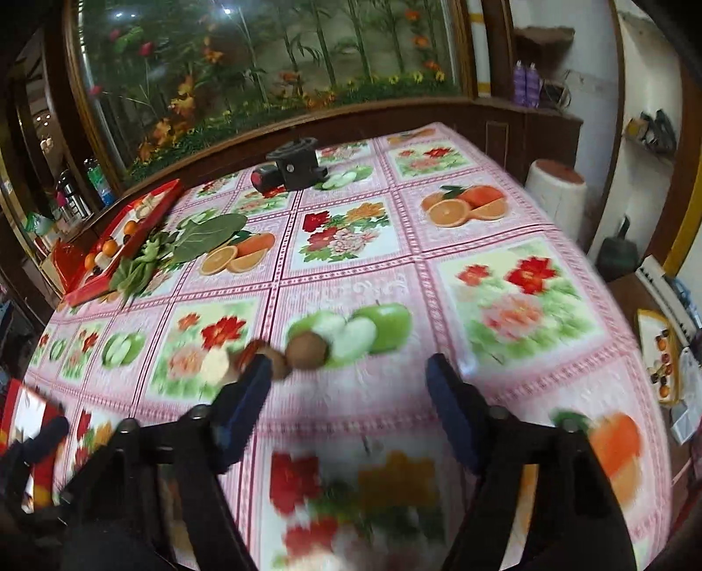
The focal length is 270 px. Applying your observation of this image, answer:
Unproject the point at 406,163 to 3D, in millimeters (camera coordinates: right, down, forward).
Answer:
(79, -169, 327)

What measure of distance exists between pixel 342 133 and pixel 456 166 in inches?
32.55

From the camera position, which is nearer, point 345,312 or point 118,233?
point 345,312

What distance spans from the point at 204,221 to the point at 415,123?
94.9cm

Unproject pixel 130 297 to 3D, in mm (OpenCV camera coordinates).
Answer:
(-282, 9, 267)

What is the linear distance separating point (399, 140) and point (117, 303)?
1.628ft

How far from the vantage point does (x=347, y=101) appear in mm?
923

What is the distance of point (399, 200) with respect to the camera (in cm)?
27.2

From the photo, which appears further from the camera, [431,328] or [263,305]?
[263,305]

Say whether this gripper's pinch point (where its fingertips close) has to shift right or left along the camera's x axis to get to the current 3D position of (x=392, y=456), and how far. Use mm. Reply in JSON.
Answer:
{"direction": "right", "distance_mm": 22}

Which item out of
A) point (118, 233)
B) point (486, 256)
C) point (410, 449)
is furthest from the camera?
point (118, 233)

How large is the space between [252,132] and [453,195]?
1.021m

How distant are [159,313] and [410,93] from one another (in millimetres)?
1180

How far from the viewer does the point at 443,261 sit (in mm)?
198

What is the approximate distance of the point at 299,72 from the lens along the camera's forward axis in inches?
33.36

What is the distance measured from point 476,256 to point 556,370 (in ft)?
0.347

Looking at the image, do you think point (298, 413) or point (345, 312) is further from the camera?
point (345, 312)

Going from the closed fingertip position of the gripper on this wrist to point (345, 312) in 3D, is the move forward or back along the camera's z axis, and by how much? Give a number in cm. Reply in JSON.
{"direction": "forward", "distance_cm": 6.1}

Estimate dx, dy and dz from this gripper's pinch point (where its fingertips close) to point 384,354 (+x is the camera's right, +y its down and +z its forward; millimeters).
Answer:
(21, 3, 31)

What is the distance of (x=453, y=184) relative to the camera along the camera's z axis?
0.266 metres

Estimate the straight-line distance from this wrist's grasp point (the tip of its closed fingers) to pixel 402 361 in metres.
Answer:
0.041

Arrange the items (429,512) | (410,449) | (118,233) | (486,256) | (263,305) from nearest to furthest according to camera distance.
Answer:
(429,512) < (410,449) < (486,256) < (263,305) < (118,233)

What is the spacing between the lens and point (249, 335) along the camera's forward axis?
0.193 meters

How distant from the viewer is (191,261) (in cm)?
28.3

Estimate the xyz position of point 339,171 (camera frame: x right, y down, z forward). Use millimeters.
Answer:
(-11, -171, 364)

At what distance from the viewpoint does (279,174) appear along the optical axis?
371 millimetres

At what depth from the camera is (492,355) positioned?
138 millimetres
